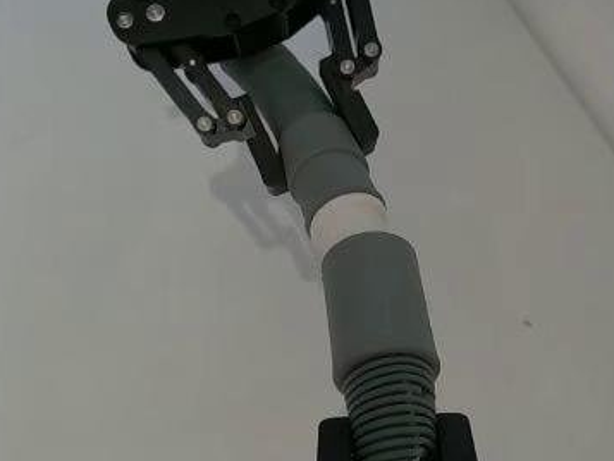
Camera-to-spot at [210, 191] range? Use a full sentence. Relative to the camera, the spot at [210, 191] sits at a depth of 0.384 metres.
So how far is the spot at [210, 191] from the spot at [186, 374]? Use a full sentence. Taking depth into account, the spot at [210, 191] and the spot at [186, 374] are 0.110 metres apart.
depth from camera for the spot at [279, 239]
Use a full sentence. The spot at [279, 239] appears at a camera distance of 0.374 metres.
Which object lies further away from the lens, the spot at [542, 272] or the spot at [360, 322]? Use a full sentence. Between the spot at [542, 272] and the spot at [360, 322], the one lying at greater depth is the spot at [542, 272].
